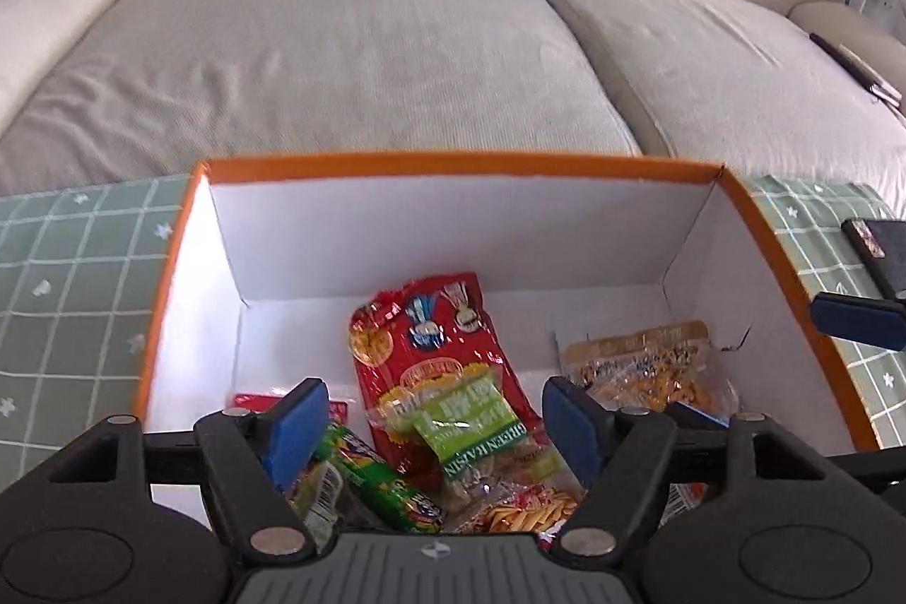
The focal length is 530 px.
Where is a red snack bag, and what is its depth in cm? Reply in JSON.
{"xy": [415, 338], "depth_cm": 28.3}
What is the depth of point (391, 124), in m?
0.463
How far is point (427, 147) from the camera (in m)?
0.451
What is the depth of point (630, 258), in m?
0.330
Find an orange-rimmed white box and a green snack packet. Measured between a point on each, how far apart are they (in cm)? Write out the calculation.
Orange-rimmed white box: at (583, 248), depth ≈ 31.8 cm
Green snack packet: at (466, 424), depth ≈ 22.3 cm
Offset across the image ≈ 11.1 cm
Depth offset = 31.8 − 22.3 = 9.5 cm
Straight-line distance = √(offset across the image² + depth offset²) = √(11.1² + 9.5²) = 14.6 cm
